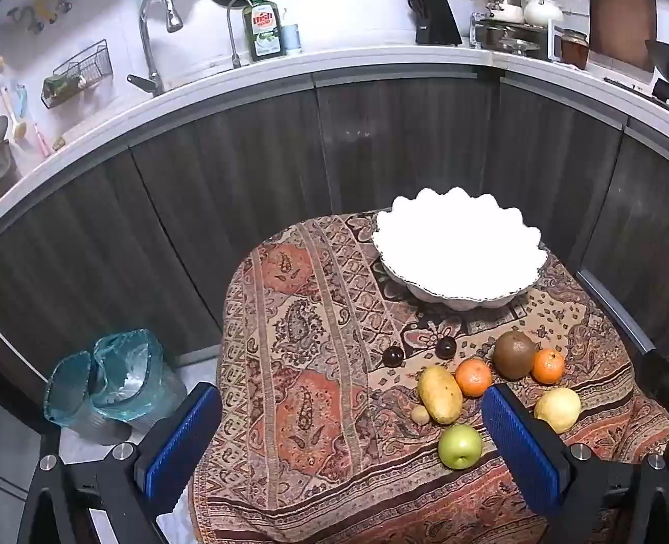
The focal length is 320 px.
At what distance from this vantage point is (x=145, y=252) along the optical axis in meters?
0.672

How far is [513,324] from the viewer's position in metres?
0.400

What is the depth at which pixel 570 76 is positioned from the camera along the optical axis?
0.371 metres

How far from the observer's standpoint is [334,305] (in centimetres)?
47.5

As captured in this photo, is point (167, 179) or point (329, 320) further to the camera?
point (167, 179)

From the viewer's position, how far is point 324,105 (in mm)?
587

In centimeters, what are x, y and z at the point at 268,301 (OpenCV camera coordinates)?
(-10.7, 4.6, 49.6)

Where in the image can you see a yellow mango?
[440, 394]

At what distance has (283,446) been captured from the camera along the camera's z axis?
31.8cm

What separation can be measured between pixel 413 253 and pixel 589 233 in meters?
0.385

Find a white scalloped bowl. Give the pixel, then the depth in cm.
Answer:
(460, 250), 52.5 cm

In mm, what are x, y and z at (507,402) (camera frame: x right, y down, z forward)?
(58, 43, 87)

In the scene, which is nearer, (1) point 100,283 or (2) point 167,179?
(2) point 167,179

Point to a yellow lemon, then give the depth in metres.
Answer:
(557, 409), 0.255 metres

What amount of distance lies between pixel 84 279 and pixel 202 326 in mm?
389

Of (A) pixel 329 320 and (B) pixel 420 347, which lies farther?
(A) pixel 329 320

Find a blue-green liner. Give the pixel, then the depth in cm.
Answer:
(115, 383), 71.7 cm

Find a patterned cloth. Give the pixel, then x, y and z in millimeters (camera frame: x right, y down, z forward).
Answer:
(304, 358), at (-41, 115, 411)

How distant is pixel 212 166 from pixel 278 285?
12.07 inches

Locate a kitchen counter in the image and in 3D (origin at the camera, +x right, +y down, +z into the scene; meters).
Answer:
(355, 64), at (0.036, -0.414, 0.525)

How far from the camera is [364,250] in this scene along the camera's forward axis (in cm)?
56.3

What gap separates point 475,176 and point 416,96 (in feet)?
0.999

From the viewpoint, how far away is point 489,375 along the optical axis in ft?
1.065
